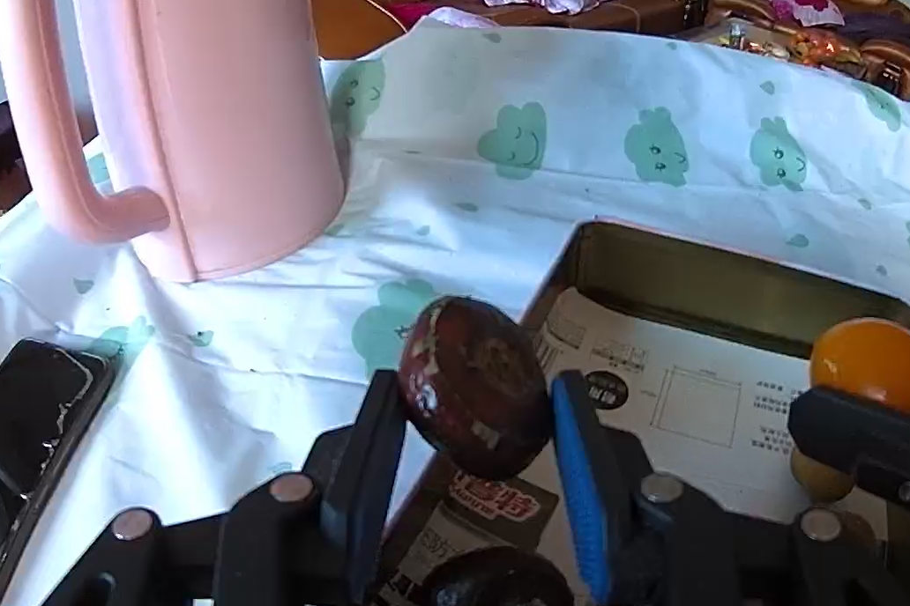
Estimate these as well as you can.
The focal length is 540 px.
Weighing the dark brown passion fruit against the tall pink kettle for camera distance, the nearer is the dark brown passion fruit.
Measured across, the dark brown passion fruit comes to 3.8 centimeters.
The 3D distance between the tall pink kettle at (184, 54) and the dark brown passion fruit at (476, 387) comes to 19.6 centimeters.
The scene depth at the metal tray is 19.8 centimeters.
